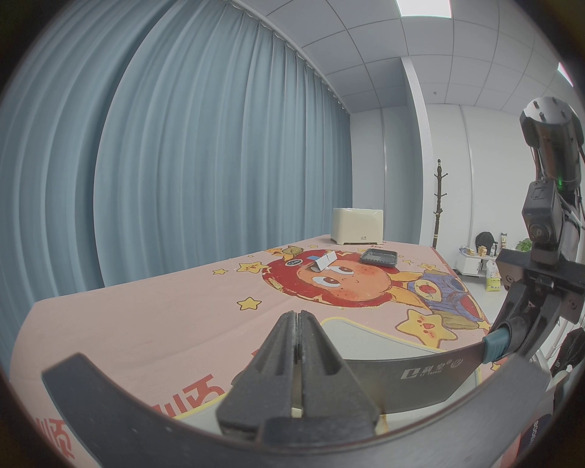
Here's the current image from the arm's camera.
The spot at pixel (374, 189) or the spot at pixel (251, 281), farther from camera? The spot at pixel (374, 189)
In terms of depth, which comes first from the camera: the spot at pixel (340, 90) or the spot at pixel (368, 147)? The spot at pixel (340, 90)
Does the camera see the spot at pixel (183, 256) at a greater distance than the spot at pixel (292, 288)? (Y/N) Y
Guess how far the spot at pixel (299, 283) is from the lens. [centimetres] 31.2 cm
